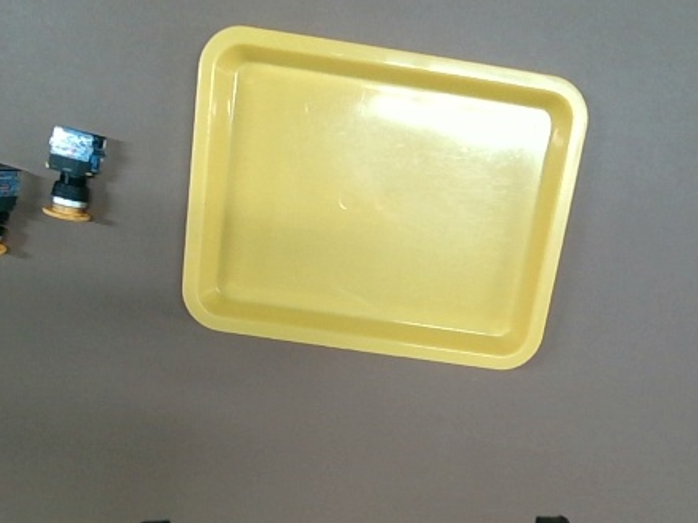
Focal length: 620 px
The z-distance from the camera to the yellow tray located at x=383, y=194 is 56.4 cm.
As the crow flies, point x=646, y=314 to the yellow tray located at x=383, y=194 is 27.5 cm.
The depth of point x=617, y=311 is 56.3 cm.
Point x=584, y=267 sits 55.9 cm from the camera.
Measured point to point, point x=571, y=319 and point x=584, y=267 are 5.1 cm apart.
